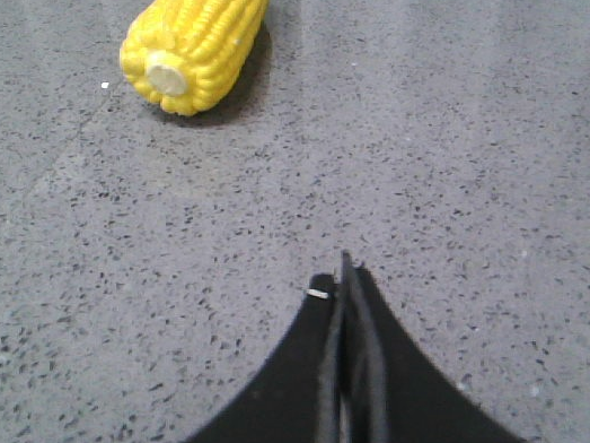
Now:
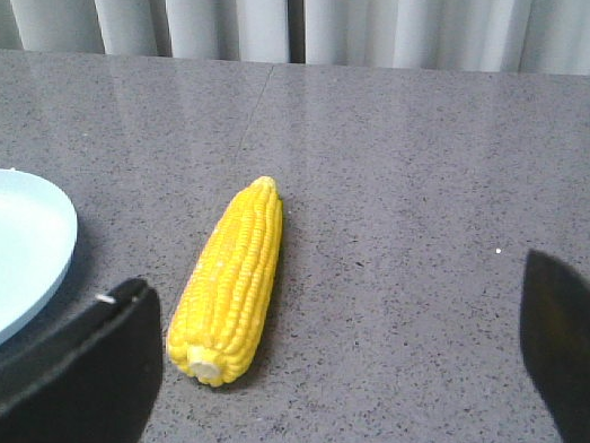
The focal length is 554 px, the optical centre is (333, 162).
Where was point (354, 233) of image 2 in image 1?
[355, 19]
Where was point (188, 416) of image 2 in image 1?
[149, 144]
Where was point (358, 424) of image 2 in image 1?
[359, 153]
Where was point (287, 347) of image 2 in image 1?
[273, 96]
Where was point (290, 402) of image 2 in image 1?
[276, 136]
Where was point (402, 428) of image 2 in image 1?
[414, 157]
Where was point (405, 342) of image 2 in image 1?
[416, 95]
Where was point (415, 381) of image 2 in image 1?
[429, 122]
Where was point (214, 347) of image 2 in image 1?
[179, 51]
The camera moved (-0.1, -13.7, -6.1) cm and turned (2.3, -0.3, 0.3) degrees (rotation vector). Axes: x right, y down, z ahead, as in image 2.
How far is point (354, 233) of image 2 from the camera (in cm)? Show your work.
Same point in image 1: (355, 19)
Lens distortion: small
With the camera's turn undone = (355, 19) rotated by (-2.3, 0.3, -0.3) degrees = (357, 42)
Parallax in y = 42 − 233 = -191 px
Pixels from centre = 42 − 162 = -120 px
Depth = (focal length × move down − pixels from centre × move ahead) ÷ parallax = (554 × (-13.7) − (-120) × (-6.1)) ÷ (-191) = (-7589.8 − 732) ÷ (-191) = -8321.8 ÷ (-191) = 43.6 cm
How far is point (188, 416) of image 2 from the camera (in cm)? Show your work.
Same point in image 1: (149, 144)
Lens distortion: small
With the camera's turn undone = (149, 144) rotated by (-2.3, 0.3, -0.3) degrees = (152, 167)
Parallax in y = 167 − 416 = -249 px
Pixels from centre = 167 − 162 = 5 px
Depth = (focal length × move down − pixels from centre × move ahead) ÷ parallax = (554 × (-13.7) − 5 × (-6.1)) ÷ (-249) = (-7589.8 − (-30.5)) ÷ (-249) = -7559.3 ÷ (-249) = 30.4 cm
